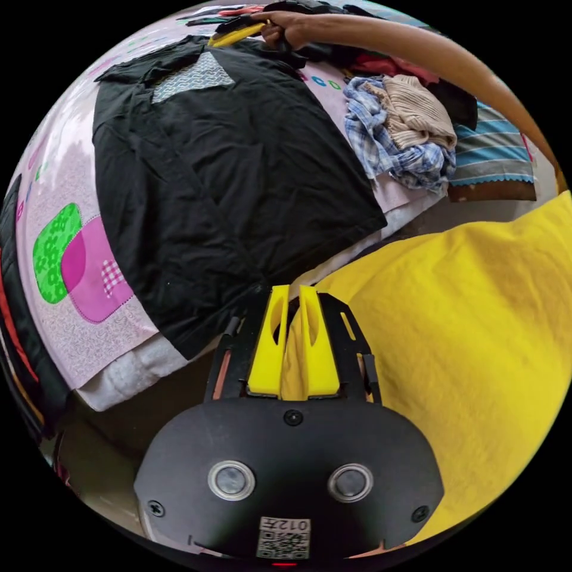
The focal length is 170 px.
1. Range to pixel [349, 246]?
322 millimetres.
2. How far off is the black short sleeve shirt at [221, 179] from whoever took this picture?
204 millimetres.
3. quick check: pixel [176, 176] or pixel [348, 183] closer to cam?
Pixel [176, 176].
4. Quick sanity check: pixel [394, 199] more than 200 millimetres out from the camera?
Yes.
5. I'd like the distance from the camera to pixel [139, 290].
178 millimetres.
